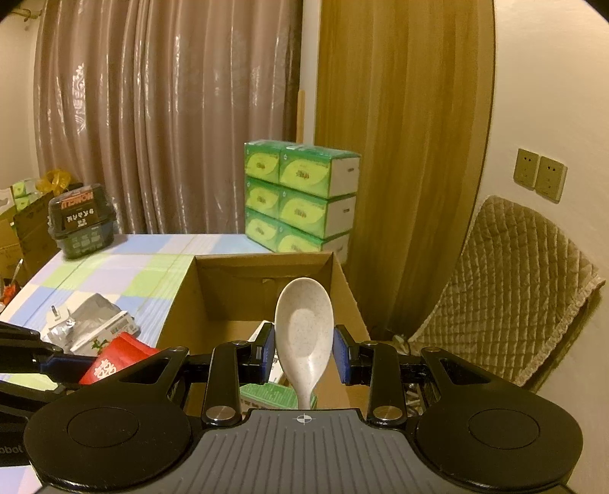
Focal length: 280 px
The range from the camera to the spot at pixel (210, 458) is 4.1 centimetres.
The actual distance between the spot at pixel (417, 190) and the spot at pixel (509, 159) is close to 28.6 centimetres.
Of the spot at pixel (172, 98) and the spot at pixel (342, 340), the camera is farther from the spot at pixel (172, 98).
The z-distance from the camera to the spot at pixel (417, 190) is 72.3 centimetres.
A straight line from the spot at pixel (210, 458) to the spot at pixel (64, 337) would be 47.0 centimetres long.
